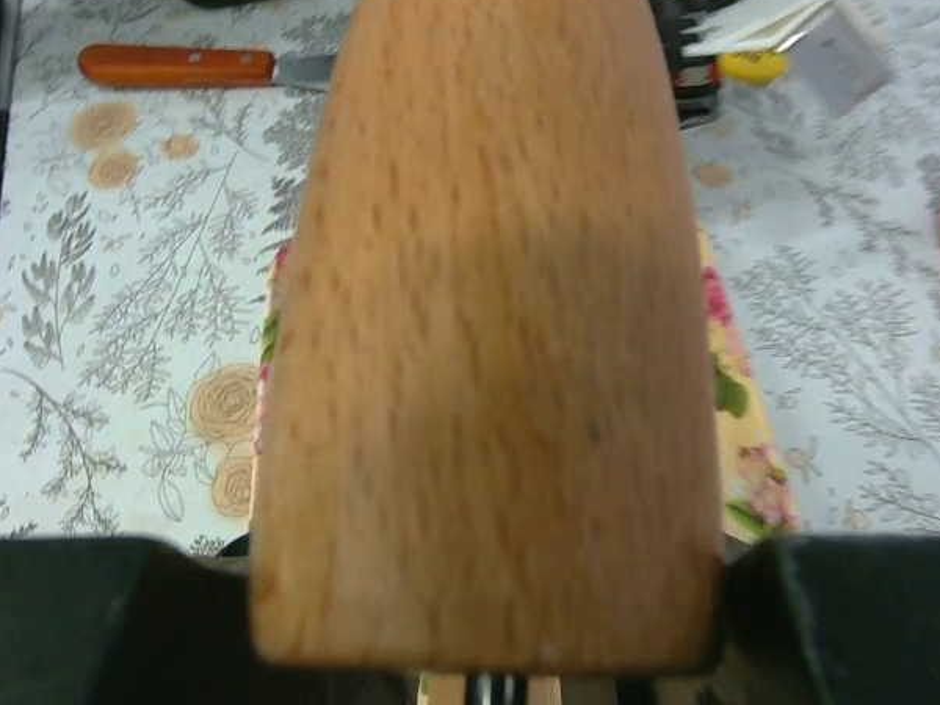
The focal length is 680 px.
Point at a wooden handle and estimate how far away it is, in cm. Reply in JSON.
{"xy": [129, 66], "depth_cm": 40.2}
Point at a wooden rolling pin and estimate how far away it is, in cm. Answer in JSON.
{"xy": [489, 536], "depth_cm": 4.5}
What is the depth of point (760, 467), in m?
0.278
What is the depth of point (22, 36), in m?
0.447
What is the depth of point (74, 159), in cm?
38.9
